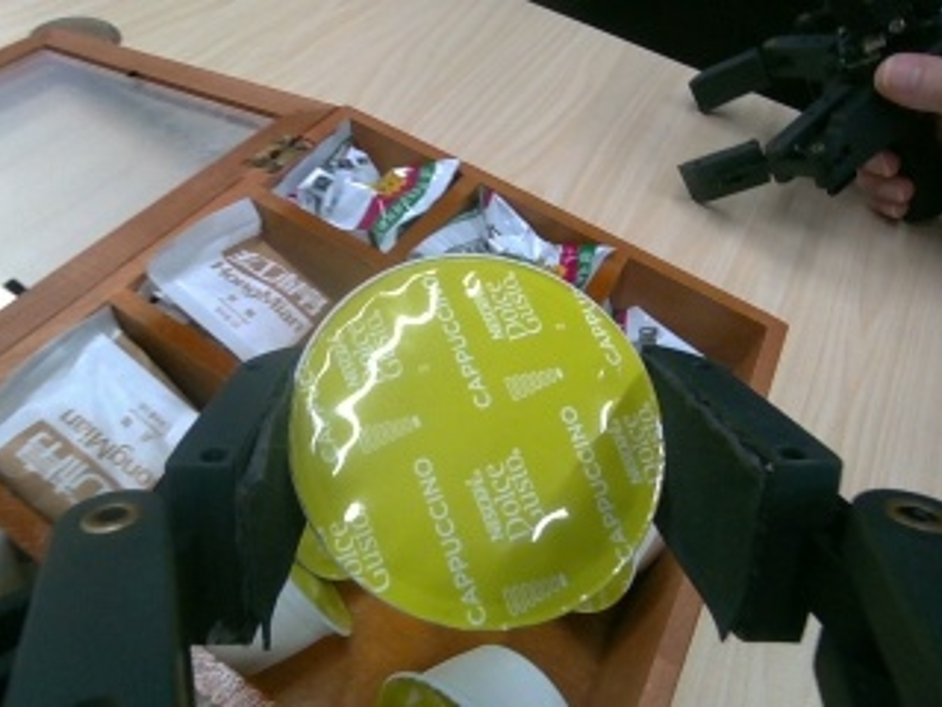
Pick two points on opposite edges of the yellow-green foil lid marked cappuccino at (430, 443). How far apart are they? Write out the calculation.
Actual span ≈ 5.0 cm
Edge pixels: (292, 443), (660, 443)
Span in the image = 660 - 292 = 368 px
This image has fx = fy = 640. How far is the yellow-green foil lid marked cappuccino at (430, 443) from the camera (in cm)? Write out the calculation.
Depth = focal length × actual span / span in the image = 640 × 5.0 / 368 = 8.7 cm
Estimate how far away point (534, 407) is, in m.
0.086
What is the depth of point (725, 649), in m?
0.203
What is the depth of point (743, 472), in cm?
7.2
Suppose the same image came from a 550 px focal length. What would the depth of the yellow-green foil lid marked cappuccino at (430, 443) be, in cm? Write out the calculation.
Depth = focal length × actual span / span in the image = 550 × 5.0 / 368 = 7.5 cm
